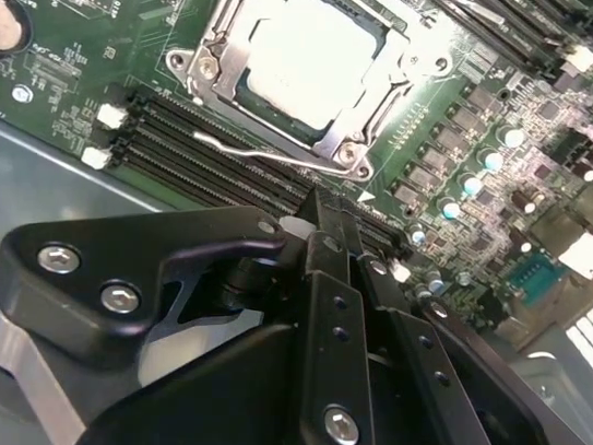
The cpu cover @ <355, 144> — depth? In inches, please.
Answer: 8
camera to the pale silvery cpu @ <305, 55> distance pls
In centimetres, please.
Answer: 17
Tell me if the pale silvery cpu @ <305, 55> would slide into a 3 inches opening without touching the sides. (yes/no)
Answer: Yes
